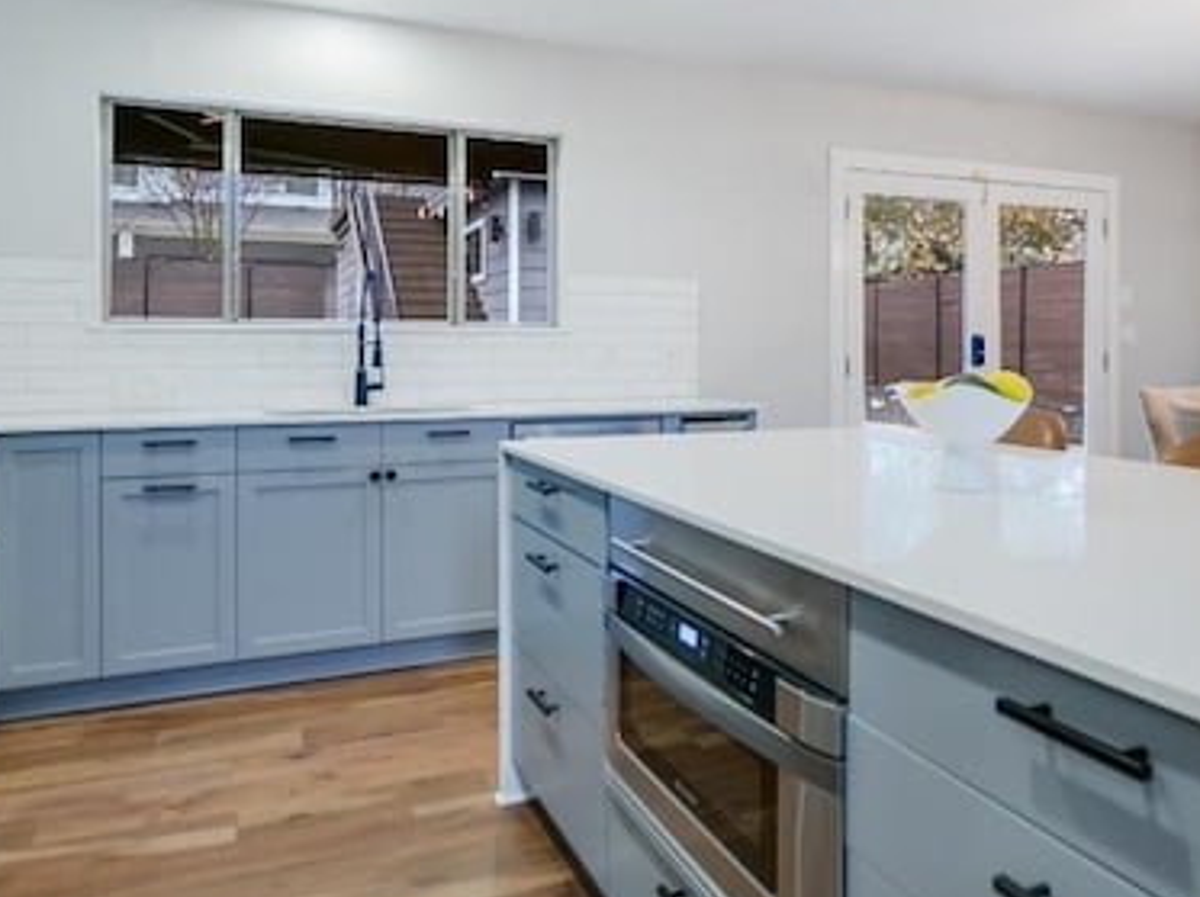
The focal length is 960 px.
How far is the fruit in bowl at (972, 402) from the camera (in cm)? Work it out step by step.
Endpoints: (903, 411), (1032, 387)
Physical size ~ 22.6 cm
Apparent size = sqrt((1032 - 903)**2 + (411 - 387)**2) = 131 px
Distance from the camera = focal length * physical size / apparent size = 960 * 22.6 / 131 = 165.6 cm
